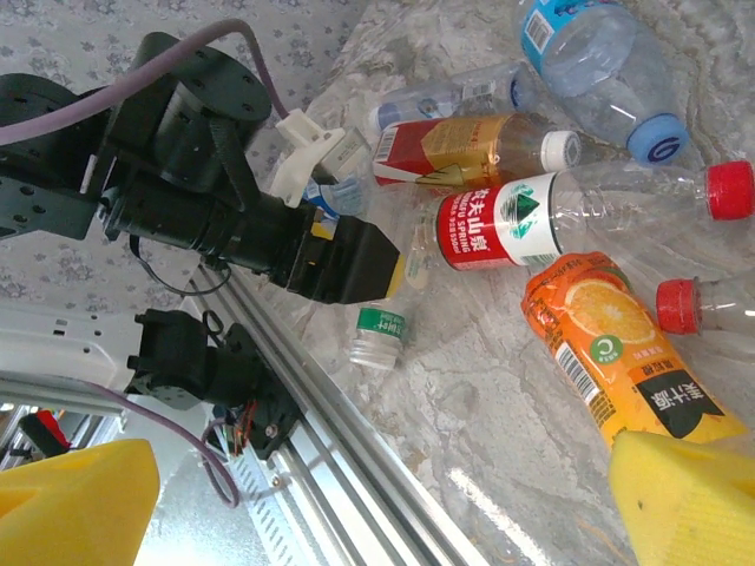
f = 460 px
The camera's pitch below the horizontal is 42°.
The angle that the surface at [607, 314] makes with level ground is 22°.
